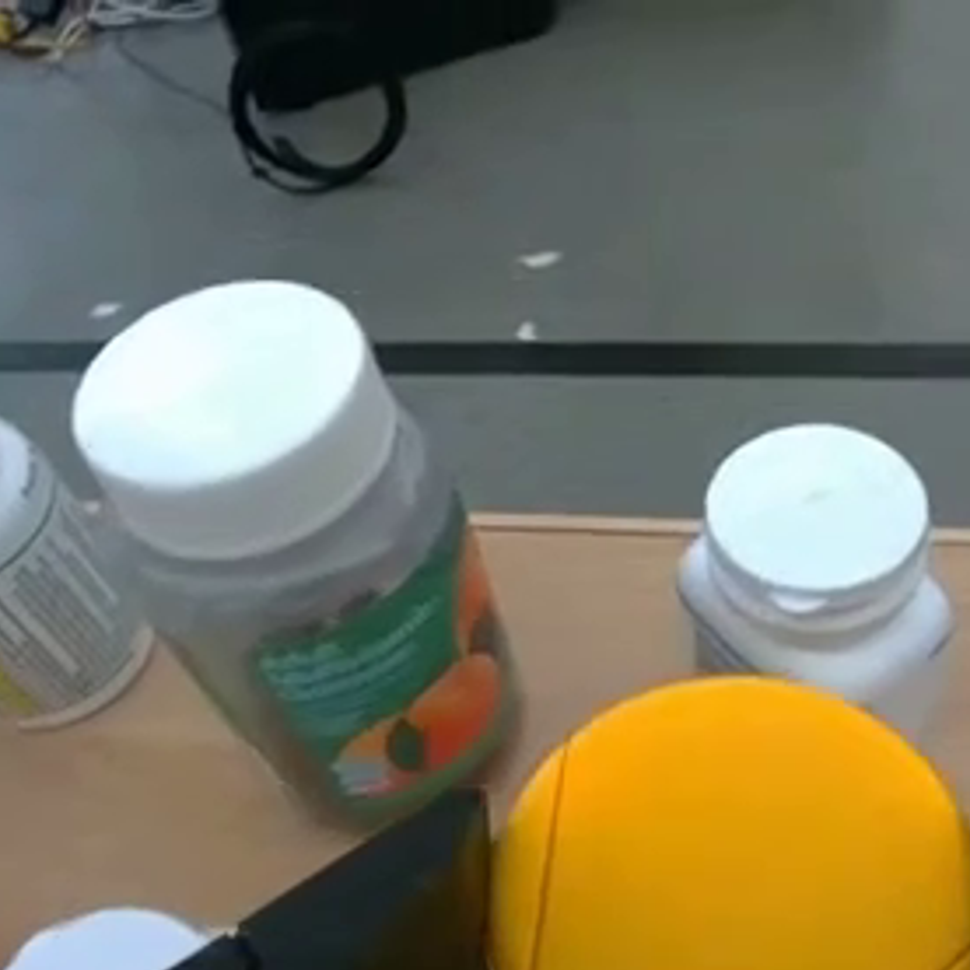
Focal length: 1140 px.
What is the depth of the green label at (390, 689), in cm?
22.8
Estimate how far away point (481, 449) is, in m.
1.58
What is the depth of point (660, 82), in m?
2.04
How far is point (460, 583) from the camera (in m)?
0.22
